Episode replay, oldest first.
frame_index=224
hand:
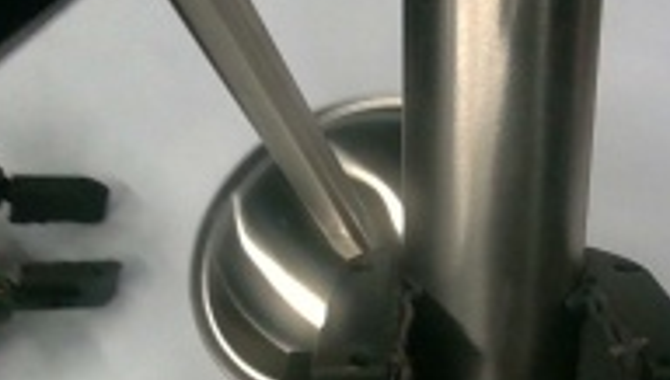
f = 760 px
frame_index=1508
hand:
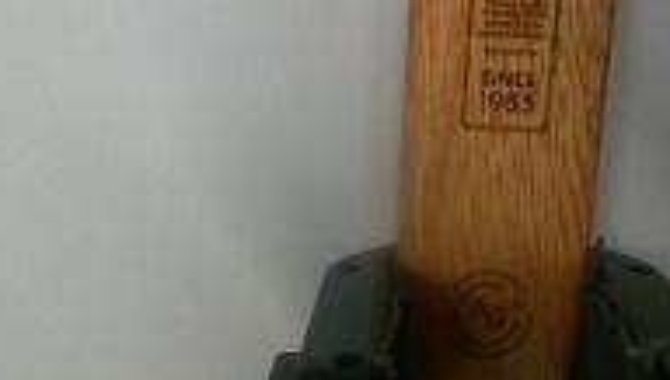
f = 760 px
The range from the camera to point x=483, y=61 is 82 mm.
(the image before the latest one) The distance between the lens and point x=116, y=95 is 407 mm.
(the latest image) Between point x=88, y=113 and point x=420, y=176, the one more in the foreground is point x=420, y=176.
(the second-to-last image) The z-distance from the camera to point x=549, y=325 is 89 mm.
